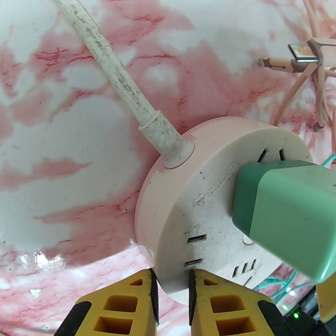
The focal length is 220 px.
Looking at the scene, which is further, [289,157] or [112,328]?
[289,157]

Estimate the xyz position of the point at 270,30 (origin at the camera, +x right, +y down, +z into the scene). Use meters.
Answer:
(0.066, -0.090, 0.110)

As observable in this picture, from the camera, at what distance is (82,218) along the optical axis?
0.089 meters

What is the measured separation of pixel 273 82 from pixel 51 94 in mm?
124

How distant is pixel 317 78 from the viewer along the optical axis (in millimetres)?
143

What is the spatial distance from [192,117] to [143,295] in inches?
3.07

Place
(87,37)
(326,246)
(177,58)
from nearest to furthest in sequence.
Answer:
(326,246) < (87,37) < (177,58)

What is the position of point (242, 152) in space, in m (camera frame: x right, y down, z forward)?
(0.027, -0.006, 0.077)

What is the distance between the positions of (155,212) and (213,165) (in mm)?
26

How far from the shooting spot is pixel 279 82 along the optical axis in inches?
4.85

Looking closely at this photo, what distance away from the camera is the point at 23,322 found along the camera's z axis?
8.3cm

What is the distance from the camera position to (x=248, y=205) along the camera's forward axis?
3.00 inches

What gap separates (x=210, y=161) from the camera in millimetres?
73

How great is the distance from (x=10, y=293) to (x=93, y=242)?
0.062 meters

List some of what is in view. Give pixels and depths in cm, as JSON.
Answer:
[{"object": "round pink socket", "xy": [179, 197], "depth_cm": 7.2}]

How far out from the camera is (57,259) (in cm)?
8.8

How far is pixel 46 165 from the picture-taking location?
7.7 cm

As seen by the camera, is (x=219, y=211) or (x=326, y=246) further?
(x=219, y=211)
